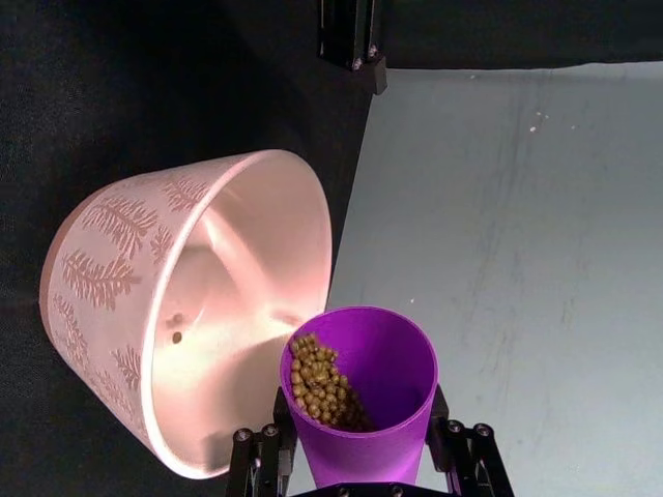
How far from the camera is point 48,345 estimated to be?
0.164 metres

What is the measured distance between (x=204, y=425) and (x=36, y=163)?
0.125 meters

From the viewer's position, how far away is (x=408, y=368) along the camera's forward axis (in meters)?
0.155

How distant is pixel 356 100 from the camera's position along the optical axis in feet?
1.380

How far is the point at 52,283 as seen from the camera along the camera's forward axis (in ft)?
0.486

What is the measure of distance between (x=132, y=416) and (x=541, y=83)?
765 millimetres

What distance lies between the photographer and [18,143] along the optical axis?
0.142 meters

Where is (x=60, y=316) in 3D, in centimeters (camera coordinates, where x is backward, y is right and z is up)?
(-14.4, -9.6, -2.4)

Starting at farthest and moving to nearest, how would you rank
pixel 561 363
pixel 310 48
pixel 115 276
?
1. pixel 561 363
2. pixel 310 48
3. pixel 115 276

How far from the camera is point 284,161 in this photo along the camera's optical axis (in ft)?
0.533

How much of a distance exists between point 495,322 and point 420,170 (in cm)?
29.0

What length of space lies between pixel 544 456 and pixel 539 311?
220 mm

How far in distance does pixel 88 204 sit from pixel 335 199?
0.277 meters

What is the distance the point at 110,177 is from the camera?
0.577 ft

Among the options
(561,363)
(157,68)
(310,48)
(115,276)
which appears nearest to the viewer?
(115,276)

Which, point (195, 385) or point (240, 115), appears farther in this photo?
point (240, 115)

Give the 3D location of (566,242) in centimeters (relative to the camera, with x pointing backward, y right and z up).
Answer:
(-63.9, 37.1, 1.0)

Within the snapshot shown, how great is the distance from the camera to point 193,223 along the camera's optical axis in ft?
0.388

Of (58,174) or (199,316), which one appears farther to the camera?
(199,316)

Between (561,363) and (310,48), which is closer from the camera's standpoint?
(310,48)

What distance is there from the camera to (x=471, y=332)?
2.200 ft

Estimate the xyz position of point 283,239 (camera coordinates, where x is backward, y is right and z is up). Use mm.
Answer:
(-225, -26, 5)

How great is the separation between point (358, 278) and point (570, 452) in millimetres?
423
